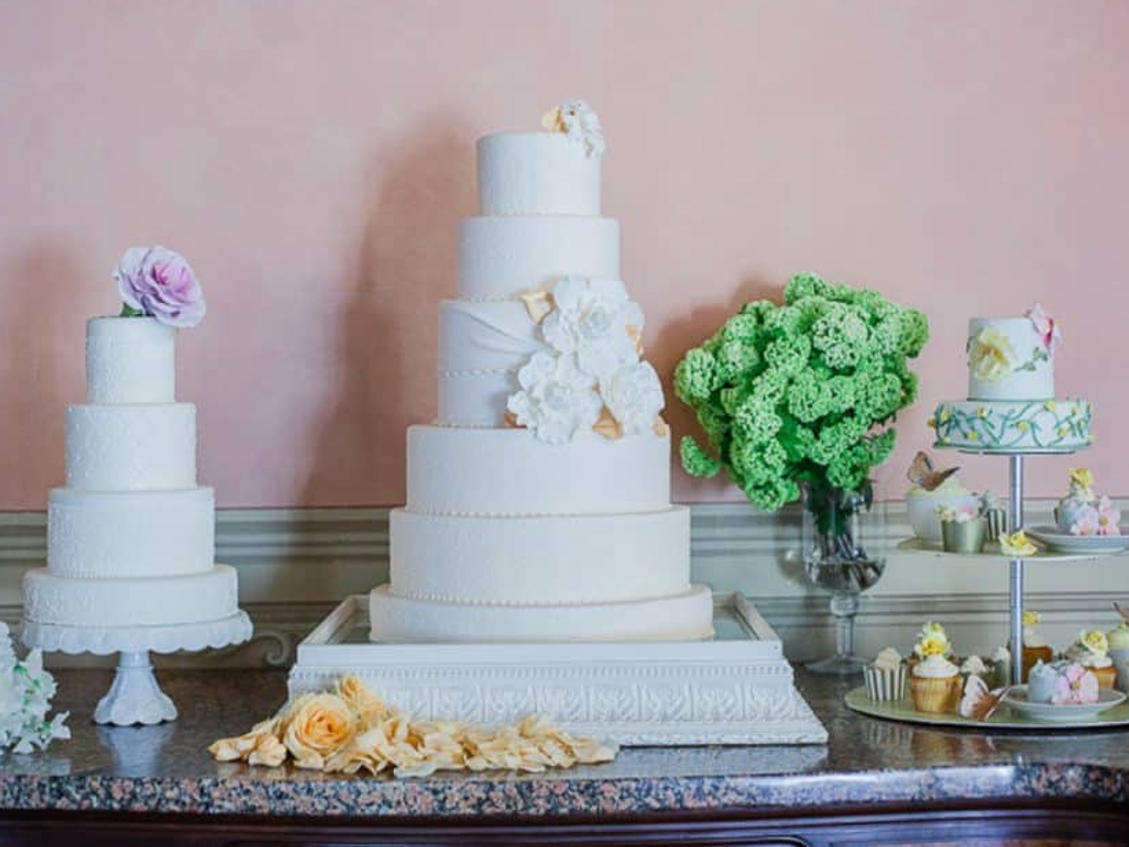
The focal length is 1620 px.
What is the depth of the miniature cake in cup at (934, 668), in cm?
274.0
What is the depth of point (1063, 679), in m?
2.648
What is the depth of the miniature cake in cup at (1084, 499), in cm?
275.0
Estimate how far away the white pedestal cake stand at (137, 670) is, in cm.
274.2
